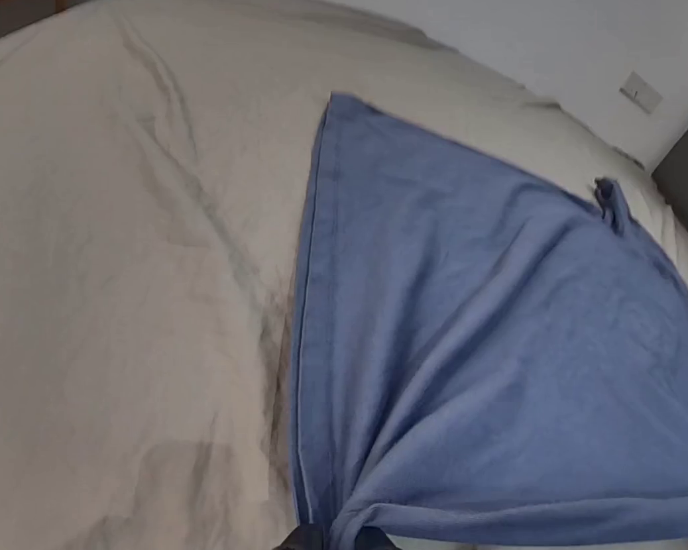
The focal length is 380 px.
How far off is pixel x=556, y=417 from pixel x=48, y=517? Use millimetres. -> about 316 millimetres
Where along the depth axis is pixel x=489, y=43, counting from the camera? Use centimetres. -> about 111.1 centimetres
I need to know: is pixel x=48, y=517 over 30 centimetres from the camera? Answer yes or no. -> no
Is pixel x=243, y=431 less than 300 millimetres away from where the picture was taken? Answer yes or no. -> yes
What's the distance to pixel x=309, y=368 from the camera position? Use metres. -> about 0.199 metres
